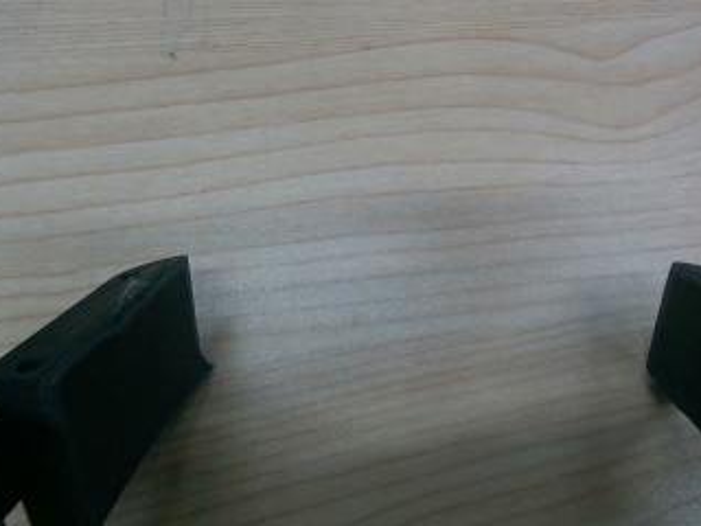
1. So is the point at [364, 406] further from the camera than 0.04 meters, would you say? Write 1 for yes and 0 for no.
1
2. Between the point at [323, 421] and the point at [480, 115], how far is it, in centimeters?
About 8.6 centimeters.
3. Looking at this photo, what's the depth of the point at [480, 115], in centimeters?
About 12.4 centimeters.
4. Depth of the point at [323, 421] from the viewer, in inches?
About 3.7 inches.
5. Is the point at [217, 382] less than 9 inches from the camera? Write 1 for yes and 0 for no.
1
